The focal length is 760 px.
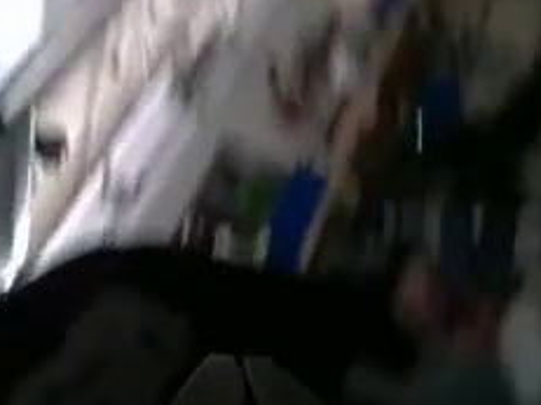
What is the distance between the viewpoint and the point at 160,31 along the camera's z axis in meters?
5.082

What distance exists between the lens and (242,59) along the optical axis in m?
5.491

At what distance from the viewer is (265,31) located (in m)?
5.521

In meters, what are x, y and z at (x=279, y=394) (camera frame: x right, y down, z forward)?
(0.001, 0.023, 0.091)

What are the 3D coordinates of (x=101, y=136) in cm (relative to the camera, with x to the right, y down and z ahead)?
(-113.5, -43.6, 505.6)

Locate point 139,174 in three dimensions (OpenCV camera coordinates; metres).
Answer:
(-0.914, -0.191, 5.232)

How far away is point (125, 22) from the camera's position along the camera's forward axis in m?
4.754

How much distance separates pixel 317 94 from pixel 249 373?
550.0 cm

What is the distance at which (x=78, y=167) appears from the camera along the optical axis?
5000 millimetres

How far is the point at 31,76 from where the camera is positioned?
421.1 centimetres

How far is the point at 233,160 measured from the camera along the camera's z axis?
17.689 ft

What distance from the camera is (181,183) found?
5.289 meters

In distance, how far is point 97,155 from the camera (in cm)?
511.5

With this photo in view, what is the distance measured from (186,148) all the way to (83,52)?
1100mm

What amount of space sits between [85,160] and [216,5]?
1433 millimetres

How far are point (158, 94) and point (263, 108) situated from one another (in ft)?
2.445
